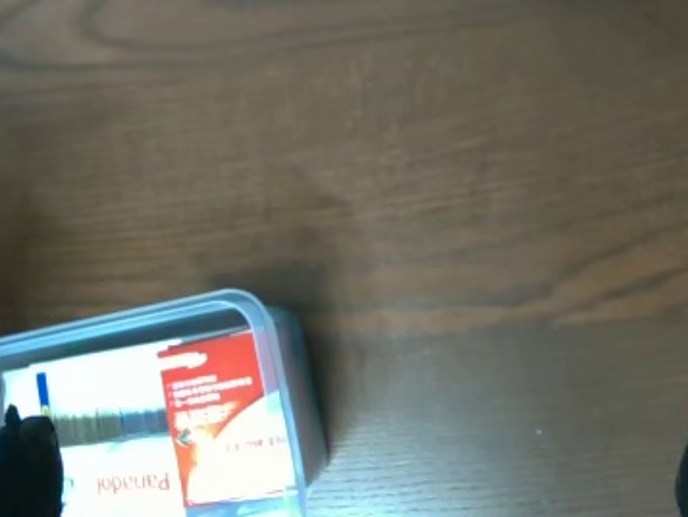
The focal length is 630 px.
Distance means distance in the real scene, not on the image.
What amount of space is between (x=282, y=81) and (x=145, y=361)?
0.199 m

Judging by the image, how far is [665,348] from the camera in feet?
1.160

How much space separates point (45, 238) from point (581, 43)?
38.2 centimetres

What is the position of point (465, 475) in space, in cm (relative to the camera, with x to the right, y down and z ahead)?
(7.3, 13.0, 37.6)

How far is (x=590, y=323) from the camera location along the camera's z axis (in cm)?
36.4

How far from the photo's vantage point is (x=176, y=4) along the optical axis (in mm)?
435

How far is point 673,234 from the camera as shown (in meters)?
0.355

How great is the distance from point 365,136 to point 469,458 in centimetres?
20.9

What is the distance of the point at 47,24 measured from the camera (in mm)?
457

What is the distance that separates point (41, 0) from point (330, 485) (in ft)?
1.308

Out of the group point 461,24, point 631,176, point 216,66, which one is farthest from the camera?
point 216,66

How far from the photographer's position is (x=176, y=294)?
0.424 m

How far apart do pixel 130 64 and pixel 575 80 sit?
30.0 cm

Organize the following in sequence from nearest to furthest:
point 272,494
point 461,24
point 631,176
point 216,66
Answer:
point 272,494 < point 631,176 < point 461,24 < point 216,66

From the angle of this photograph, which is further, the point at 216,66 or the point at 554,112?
the point at 216,66

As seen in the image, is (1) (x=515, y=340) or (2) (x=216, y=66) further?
(2) (x=216, y=66)

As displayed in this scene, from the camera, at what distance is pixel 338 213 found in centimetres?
40.2

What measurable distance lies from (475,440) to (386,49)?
0.251 meters

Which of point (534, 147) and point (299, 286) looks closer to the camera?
point (534, 147)

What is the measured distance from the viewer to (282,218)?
1.345ft

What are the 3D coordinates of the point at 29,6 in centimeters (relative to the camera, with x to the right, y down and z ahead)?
(-23.1, -18.5, 46.2)

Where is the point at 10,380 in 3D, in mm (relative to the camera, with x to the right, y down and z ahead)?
(-214, 79, 411)

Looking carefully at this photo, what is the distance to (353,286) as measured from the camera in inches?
15.63
